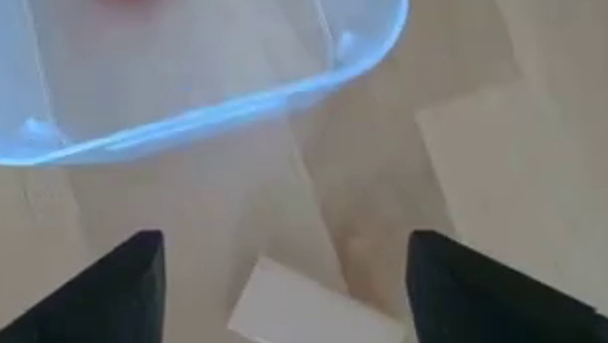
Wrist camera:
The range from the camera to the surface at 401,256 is 25.9 cm.
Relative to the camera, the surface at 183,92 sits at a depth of 25.8 cm.
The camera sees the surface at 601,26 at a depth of 27.4 cm.
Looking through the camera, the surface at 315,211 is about 25.8 cm away.
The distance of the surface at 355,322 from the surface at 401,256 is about 3.2 cm.
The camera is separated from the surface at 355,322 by 25.0 cm.
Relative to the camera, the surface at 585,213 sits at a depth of 26.6 cm.
